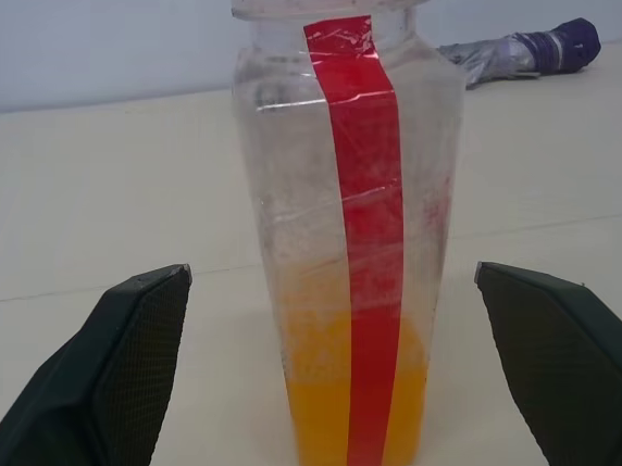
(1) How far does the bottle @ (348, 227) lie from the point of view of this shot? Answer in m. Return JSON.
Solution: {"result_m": 0.098}
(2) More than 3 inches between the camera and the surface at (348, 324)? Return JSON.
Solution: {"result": true}
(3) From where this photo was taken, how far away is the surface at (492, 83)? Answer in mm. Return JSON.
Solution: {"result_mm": 492}
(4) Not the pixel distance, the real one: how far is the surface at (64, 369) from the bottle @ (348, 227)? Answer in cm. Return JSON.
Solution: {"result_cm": 6.2}
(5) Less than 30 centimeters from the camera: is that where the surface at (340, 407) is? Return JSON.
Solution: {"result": true}
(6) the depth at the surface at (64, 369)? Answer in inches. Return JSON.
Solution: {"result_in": 2.3}
